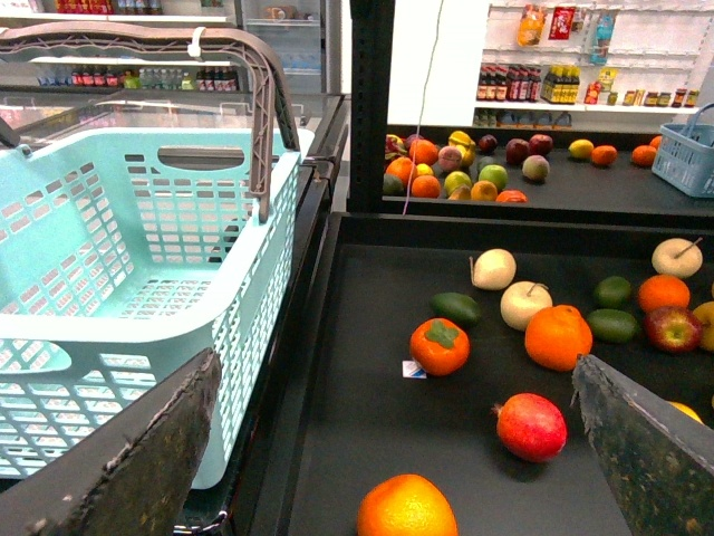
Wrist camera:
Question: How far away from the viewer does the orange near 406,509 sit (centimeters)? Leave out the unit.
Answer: 42.7

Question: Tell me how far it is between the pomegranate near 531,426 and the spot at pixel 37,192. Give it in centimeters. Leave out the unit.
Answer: 58.8

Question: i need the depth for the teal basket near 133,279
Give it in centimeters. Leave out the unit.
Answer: 57.1

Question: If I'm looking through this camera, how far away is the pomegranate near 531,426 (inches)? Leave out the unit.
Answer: 20.5

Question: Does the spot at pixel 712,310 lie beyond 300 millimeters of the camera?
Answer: Yep

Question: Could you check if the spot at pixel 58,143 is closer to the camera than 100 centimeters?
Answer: Yep

